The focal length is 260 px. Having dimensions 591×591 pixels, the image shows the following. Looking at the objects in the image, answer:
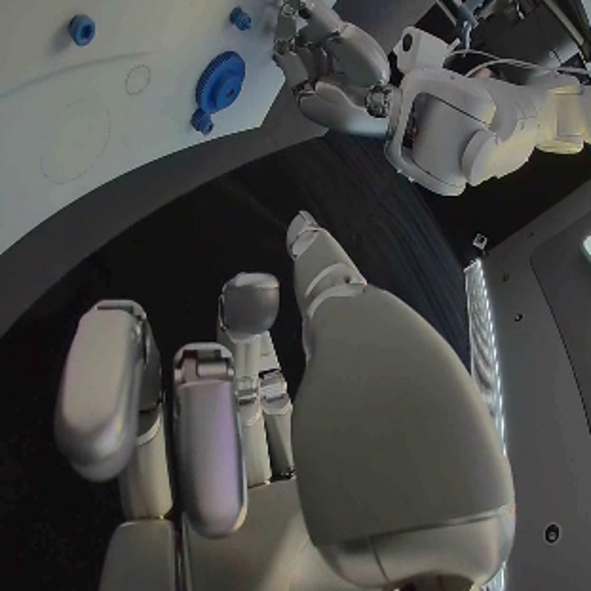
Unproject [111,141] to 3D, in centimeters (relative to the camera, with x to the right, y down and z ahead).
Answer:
(-16.0, -11.1, 17.8)

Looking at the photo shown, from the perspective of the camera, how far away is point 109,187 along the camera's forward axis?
0.220 metres

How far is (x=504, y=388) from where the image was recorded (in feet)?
4.220

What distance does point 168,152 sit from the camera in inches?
10.33

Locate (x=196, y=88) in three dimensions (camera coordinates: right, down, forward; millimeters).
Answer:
(-101, -170, 223)

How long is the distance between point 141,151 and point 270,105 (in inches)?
9.15

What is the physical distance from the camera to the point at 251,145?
0.441m

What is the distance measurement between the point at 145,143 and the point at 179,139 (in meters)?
0.051

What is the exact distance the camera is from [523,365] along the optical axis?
126.8cm

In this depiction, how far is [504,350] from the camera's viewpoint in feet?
4.798

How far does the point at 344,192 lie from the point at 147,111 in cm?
121.8

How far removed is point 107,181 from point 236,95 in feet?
0.503

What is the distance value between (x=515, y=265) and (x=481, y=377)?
3.748ft

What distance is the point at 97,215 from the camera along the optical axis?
229mm

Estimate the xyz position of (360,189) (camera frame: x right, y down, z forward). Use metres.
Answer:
(0.380, -0.516, 1.460)

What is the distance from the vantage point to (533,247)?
183.0 centimetres

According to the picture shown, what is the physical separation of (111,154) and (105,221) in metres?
0.084

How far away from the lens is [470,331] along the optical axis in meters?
1.838
